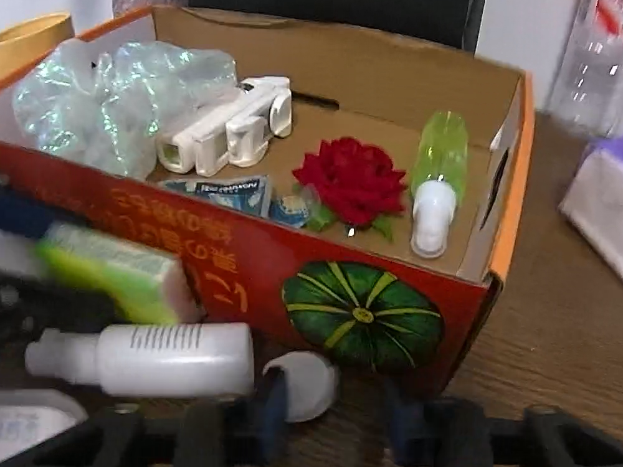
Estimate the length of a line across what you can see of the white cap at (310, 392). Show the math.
Physical span ~ 2.6 cm
Opposite edges: (292, 351), (321, 415)
Span in pixels = sqrt((321 - 292)**2 + (415 - 351)**2) = 70 px
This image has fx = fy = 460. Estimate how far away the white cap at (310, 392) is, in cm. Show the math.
Depth = focal length * physical span / span in pixels = 460 * 2.6 / 70 = 17.1 cm
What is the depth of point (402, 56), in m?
0.299
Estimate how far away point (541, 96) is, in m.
0.398
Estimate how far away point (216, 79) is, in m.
0.271
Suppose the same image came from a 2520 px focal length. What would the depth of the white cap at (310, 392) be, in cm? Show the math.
Depth = focal length * physical span / span in pixels = 2520 * 2.6 / 70 = 93.6 cm
